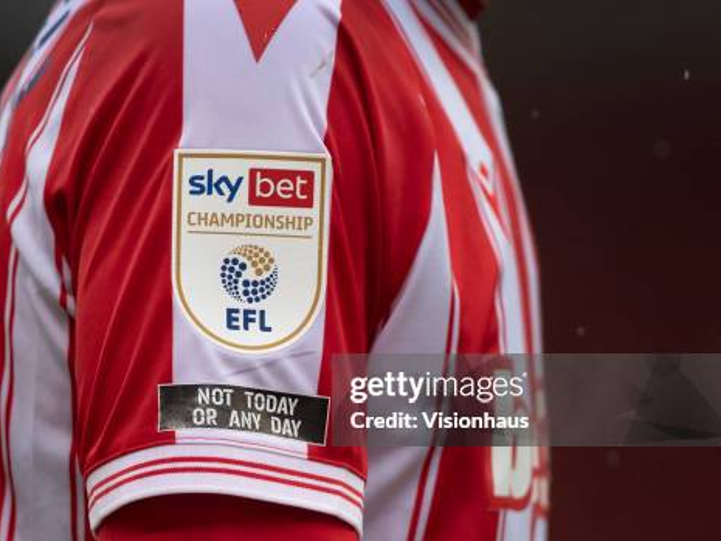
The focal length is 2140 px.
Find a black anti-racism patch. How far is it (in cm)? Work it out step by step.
Location: (244, 411)
Edge pixels: (158, 403), (327, 419)
Apparent size = √((327 − 158)² + (419 − 403)²) = 170 px
Real size ≈ 7.0 cm
Distance from the camera = focal length × real size ÷ apparent size = 2140 × 7.0 ÷ 170 = 88.1 cm
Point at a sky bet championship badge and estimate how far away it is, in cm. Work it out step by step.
Location: (250, 244)
Edge pixels: (248, 152), (251, 351)
Apparent size = √((251 − 248)² + (351 − 152)²) = 199 px
Real size ≈ 8.4 cm
Distance from the camera = focal length × real size ÷ apparent size = 2140 × 8.4 ÷ 199 = 90.3 cm
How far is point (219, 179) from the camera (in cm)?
90.4
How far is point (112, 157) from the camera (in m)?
0.93
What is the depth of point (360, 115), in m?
0.94
